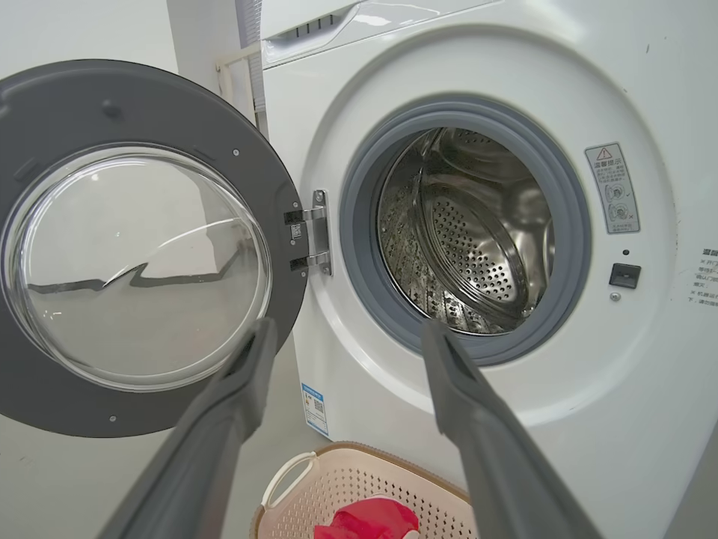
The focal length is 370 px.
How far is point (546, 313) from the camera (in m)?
0.38
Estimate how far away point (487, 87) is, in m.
0.36
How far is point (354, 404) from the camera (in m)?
0.63
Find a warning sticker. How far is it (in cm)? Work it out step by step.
Location: (604, 156)
Endpoints: (601, 146), (627, 232)
Span in pixels = sqrt((627 - 601)^2 + (232 - 146)^2) = 90 px
Physical span ≈ 8.0 cm
Distance from the camera = focal length * physical span / span in pixels = 370 * 8.0 / 90 = 32.9 cm
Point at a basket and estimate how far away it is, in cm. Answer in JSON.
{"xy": [352, 472], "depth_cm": 56.9}
